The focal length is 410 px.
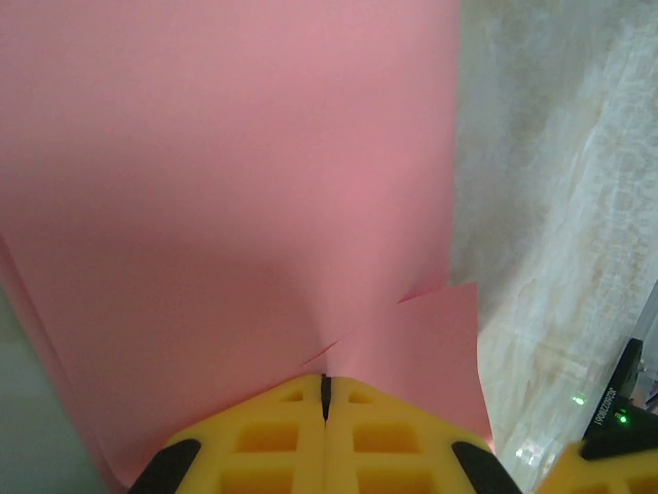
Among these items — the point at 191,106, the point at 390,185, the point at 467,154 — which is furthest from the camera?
the point at 467,154

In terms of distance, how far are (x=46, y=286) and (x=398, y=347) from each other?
87 mm

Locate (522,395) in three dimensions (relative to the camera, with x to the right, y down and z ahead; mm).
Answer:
(102, 74, 205)

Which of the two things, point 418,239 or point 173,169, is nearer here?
point 173,169

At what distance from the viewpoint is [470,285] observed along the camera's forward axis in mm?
137

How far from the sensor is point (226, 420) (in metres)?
0.07

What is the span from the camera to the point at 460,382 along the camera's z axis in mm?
143

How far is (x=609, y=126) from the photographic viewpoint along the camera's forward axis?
0.688 feet

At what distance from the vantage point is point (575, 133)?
178mm

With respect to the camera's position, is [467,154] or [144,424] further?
[467,154]

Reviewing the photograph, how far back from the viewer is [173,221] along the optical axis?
6.3cm

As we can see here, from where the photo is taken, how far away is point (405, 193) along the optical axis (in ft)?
0.34

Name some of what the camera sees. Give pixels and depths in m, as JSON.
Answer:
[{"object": "paper", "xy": [227, 185], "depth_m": 0.069}]

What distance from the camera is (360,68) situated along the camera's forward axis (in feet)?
0.27

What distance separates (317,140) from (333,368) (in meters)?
0.05

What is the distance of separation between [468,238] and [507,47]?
59 mm

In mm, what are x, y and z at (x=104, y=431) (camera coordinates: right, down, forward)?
(-34, 28, 63)

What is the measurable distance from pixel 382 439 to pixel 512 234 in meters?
0.11
